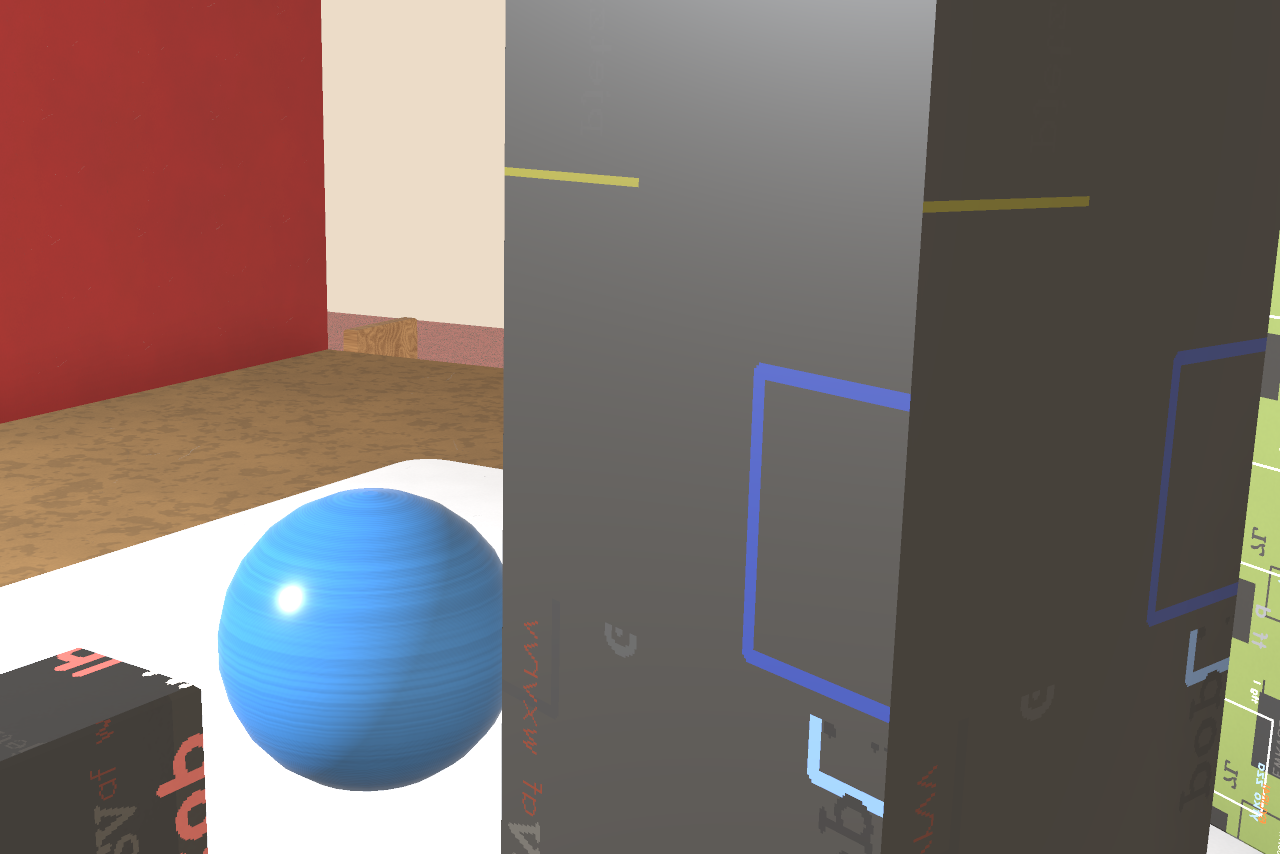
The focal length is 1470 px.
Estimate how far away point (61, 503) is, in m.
0.586
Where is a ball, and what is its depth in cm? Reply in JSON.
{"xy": [365, 639], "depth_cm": 31.2}
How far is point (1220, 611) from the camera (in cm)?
18.6
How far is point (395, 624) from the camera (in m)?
0.314
